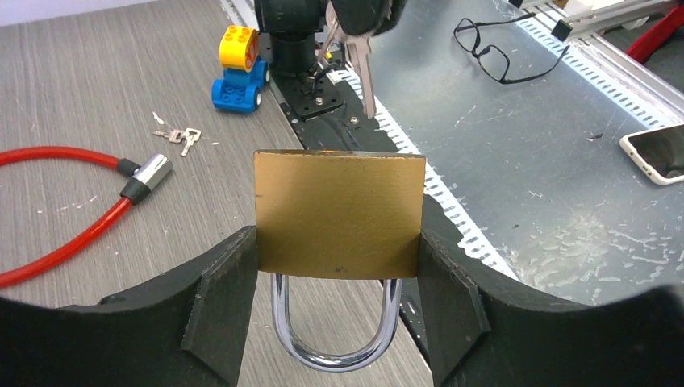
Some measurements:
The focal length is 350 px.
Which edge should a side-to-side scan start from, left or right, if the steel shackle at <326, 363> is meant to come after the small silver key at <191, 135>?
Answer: left
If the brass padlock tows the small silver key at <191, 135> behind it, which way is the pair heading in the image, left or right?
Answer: right
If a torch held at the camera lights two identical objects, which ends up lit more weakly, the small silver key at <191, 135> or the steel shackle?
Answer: the small silver key
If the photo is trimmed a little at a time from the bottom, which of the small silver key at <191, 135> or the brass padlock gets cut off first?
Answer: the brass padlock
